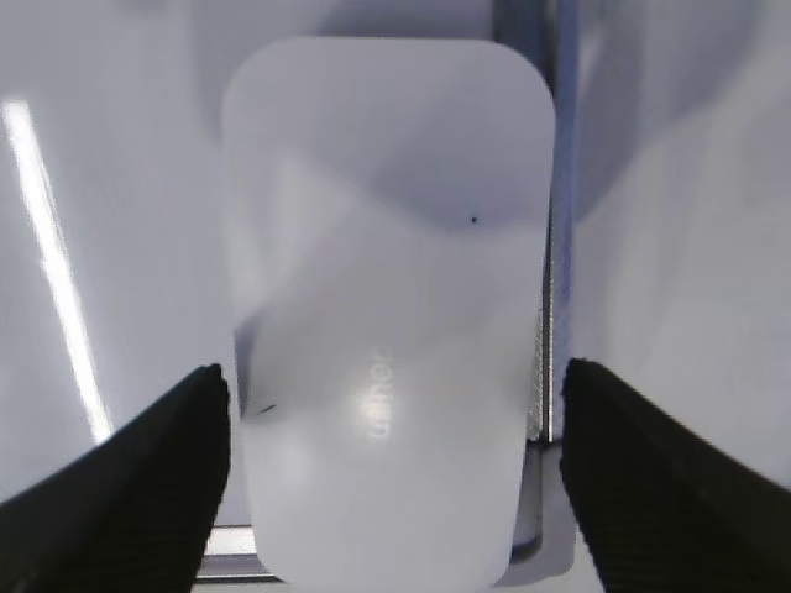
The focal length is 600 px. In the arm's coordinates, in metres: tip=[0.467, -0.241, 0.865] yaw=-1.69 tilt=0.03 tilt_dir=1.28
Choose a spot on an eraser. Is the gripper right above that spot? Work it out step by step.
Eraser: at (389, 283)
Where the gripper would land: (392, 389)
Offset right in the picture ≈ -0.001 m
Offset up in the picture ≈ 0.023 m
Picture right, in the arm's axes = (cos(yaw), sin(yaw)) = (cos(-1.69), sin(-1.69)) = (-0.119, -0.993)
Picture up, in the arm's axes = (-sin(yaw), cos(yaw)) = (0.993, -0.119)
Move = offset right × picture right + offset up × picture up = -0.001 × (-0.119, -0.993) + 0.023 × (0.993, -0.119) = (0.023, -0.002) m
Target = tip + move = (0.467, -0.241) + (0.023, -0.002) = (0.490, -0.243) m
Distance to move = √(0.023² + (-0.002)²) = 0.023 m
Lined up (within 0.02 m)? 0.023 ≥ 0.02, so no
